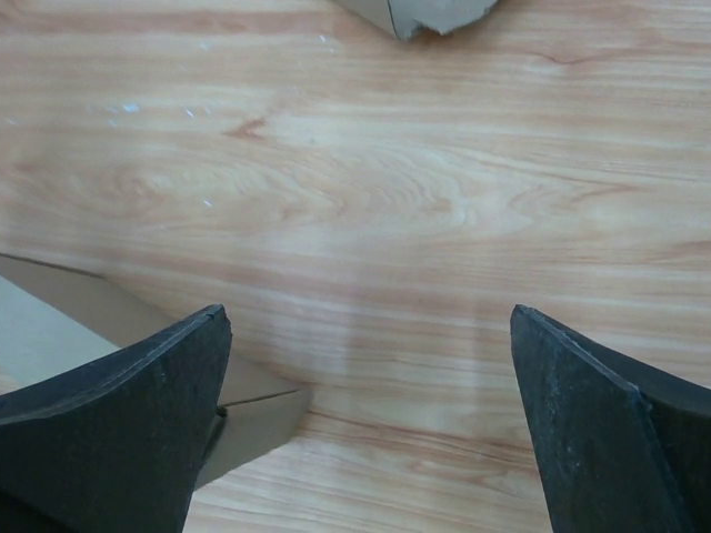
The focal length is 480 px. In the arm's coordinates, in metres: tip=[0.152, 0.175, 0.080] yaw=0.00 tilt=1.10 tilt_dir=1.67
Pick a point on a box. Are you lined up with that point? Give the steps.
Box: pixel (84, 319)
Where the gripper would land if it went straight down: (388, 335)
Error right in the image: about -0.091 m
Error up in the image: about 0.002 m
Image right, in the arm's axes = (cos(yaw), sin(yaw)) = (cos(0.00), sin(0.00)) = (1.000, 0.000)
Image up, in the arm's axes = (-sin(yaw), cos(yaw)) = (0.000, 1.000)
Move = error right * image right + error up * image up = -0.091 * (1.000, 0.000) + 0.002 * (0.000, 1.000) = (-0.091, 0.002) m
New position = tip + move = (0.152, 0.175) + (-0.091, 0.002) = (0.061, 0.177) m
Length of the move = sqrt((-0.091)^2 + 0.002^2) = 0.091 m
Lined up (within 0.02 m)? 0.091 >= 0.02, so no
